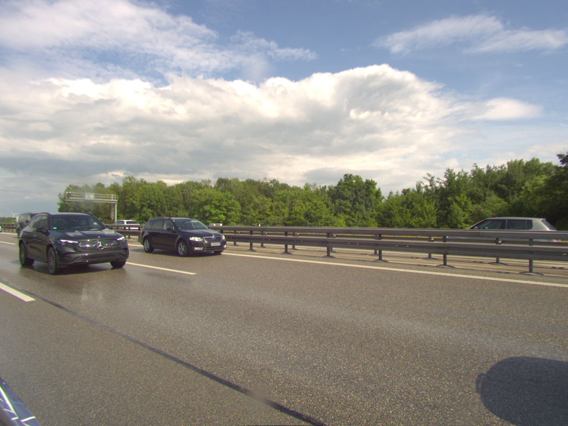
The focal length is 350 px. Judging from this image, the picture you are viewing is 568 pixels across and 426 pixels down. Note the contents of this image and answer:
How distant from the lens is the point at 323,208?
60.8 meters

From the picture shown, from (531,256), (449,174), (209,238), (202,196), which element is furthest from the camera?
(202,196)

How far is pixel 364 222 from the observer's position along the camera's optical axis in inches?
2569

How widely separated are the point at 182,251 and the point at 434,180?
51.5 m

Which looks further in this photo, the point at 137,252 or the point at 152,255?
the point at 137,252

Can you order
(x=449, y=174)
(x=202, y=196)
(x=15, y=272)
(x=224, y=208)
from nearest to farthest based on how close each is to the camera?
(x=15, y=272)
(x=449, y=174)
(x=202, y=196)
(x=224, y=208)

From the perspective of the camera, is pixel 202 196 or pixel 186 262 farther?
pixel 202 196

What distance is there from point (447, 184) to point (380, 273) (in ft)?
164

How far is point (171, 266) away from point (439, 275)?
7.34m

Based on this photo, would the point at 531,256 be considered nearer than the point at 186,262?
Yes

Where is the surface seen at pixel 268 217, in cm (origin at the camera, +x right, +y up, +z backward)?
(-317, -94, -7119)

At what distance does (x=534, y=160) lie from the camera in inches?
2414

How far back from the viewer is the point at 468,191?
51803mm

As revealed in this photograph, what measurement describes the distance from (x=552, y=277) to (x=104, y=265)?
39.0 ft

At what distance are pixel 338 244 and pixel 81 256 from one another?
7739 millimetres

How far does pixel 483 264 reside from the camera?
425 inches

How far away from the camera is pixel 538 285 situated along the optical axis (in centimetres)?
720

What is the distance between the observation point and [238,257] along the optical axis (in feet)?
42.1

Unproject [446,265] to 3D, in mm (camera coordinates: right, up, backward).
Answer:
(4555, -1434, -10003)

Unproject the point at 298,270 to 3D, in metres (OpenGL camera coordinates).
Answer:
(0.39, -1.52, -9.64)

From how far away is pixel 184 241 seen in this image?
13045 mm

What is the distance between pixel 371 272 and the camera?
905 centimetres

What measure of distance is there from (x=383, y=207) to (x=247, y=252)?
191 feet
